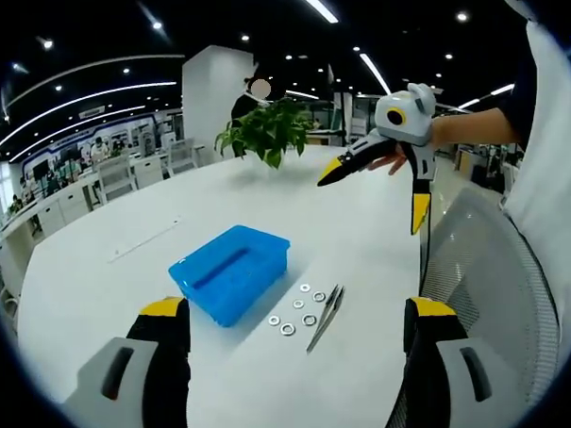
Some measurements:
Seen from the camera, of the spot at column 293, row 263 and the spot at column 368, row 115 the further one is the spot at column 368, row 115.
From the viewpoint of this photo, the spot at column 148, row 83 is 315 centimetres away.
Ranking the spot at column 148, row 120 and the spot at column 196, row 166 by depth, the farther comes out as the spot at column 148, row 120.
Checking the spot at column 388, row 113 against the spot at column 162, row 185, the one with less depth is the spot at column 388, row 113.
